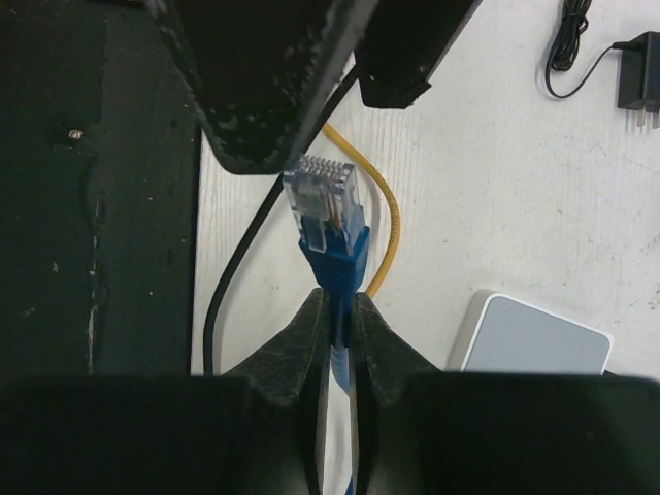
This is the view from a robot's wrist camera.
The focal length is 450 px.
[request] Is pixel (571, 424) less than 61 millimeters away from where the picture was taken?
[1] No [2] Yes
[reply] 2
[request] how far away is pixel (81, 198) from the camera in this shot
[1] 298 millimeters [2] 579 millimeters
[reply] 1
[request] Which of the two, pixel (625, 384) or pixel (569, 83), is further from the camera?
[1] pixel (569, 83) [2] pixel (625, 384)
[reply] 1
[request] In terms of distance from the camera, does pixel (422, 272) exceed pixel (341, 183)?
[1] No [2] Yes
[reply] 2
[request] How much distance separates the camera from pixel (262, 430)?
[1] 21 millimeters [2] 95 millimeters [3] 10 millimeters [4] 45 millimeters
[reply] 4
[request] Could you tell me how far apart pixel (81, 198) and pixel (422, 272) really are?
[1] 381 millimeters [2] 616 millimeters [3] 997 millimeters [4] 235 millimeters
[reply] 4
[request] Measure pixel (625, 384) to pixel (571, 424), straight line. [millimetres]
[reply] 6 millimeters
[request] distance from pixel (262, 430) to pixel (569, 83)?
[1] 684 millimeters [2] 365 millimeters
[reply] 2
